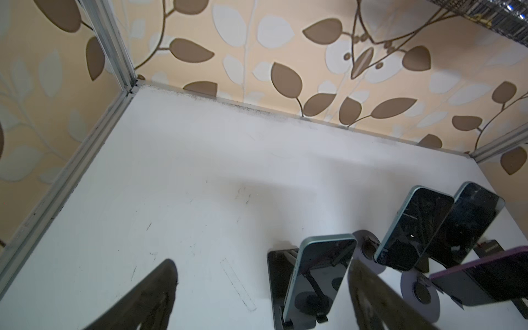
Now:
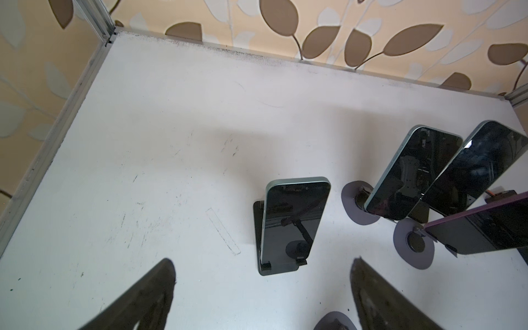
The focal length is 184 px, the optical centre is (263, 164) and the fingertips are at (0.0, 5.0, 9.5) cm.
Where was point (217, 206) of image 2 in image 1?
[232, 257]
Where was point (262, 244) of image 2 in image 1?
[288, 300]
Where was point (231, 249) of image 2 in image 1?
[247, 305]
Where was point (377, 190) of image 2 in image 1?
[386, 242]
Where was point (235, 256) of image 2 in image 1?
[251, 313]
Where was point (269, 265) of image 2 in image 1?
[290, 323]
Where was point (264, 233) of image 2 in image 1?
[291, 289]
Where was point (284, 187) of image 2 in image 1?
[316, 243]
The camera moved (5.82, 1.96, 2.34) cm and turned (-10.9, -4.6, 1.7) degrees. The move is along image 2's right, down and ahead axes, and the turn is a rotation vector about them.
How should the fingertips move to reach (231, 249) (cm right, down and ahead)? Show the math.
In image 1: (247, 305)
Lens distortion: small
Without the rotation = (247, 305) rotated by (10.9, 4.6, -1.7) degrees = (266, 256)
Disparity in x = 266 − 231 = 35 px
Pixels from centre = 266 − 263 = 3 px
Depth = (focal length × move right − pixels from centre × move ahead) / disparity = (184 × 5.82 − 3 × 2.34) / 35 = (1070.88 − 7.02) / 35 = 1063.86 / 35 = 30.4 cm
Right of the camera ≈ -5.2 cm
Down from the camera ≈ 13.2 cm
From the fingertips = (right, down, depth) − fingertips = (-5.2, 13.2, 30.4) − (0.0, 5.0, 9.5) = (-5.2, 8.2, 20.9) cm
Between the fingers? no
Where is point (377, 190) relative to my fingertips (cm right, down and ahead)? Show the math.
In image 1: (386, 242)
Lens distortion: small
Without the rotation = (386, 242) rotated by (10.9, 4.6, -1.7) degrees = (402, 203)
Disparity in x = 402 − 377 = 25 px
Pixels from centre = 402 − 263 = 139 px
Depth = (focal length × move right − pixels from centre × move ahead) / disparity = (184 × 5.82 − 139 × 2.34) / 25 = (1070.88 − 325.26) / 25 = 745.62 / 25 = 29.8 cm
Right of the camera ≈ 18.5 cm
Down from the camera ≈ 4.0 cm
From the fingertips = (right, down, depth) − fingertips = (18.5, 4.0, 29.8) − (0.0, 5.0, 9.5) = (18.5, -1.0, 20.3) cm
Between the fingers? no
